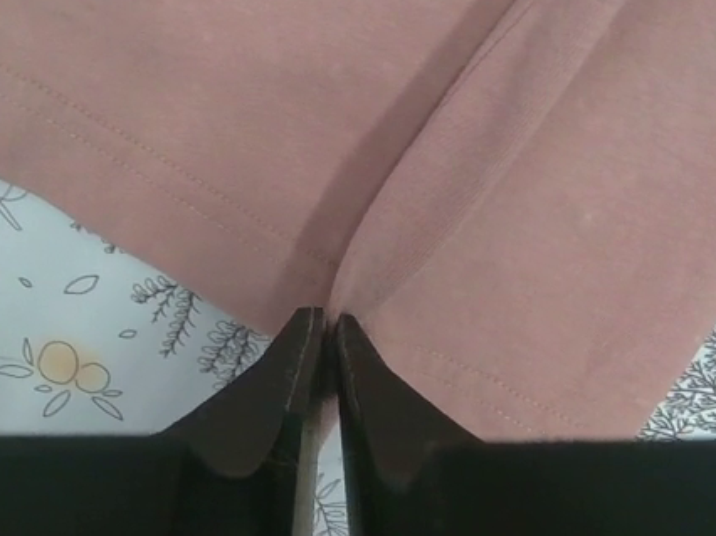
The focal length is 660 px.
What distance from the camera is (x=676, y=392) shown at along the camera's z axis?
0.600 ft

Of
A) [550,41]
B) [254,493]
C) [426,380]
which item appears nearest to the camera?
[254,493]

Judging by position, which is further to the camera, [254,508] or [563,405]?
[563,405]

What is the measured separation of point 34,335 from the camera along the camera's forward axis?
17.3cm

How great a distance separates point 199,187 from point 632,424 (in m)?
0.13

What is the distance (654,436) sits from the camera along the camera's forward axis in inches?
7.36

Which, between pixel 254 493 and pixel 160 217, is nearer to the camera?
pixel 254 493

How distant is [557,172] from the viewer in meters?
0.16

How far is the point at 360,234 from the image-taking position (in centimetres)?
16.3

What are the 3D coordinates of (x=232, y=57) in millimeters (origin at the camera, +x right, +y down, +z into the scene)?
(-29, -49, 152)

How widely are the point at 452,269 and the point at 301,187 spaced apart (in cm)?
4.3

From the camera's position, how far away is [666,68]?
0.15 metres

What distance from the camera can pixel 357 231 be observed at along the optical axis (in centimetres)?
16.4

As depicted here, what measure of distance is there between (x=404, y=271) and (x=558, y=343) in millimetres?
44

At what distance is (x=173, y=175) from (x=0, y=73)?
0.05 meters

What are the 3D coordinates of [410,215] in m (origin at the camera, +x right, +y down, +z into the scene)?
(0.013, -0.013, 0.161)

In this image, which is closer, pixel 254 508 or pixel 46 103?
pixel 254 508

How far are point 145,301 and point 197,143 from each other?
4.4 centimetres

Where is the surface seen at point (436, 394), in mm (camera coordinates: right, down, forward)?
(20, 33, 173)

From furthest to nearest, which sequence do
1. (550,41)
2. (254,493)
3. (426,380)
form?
(426,380), (550,41), (254,493)

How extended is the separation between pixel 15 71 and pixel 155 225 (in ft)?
0.16

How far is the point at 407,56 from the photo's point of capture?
0.500 feet

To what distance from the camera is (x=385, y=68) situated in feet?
0.50
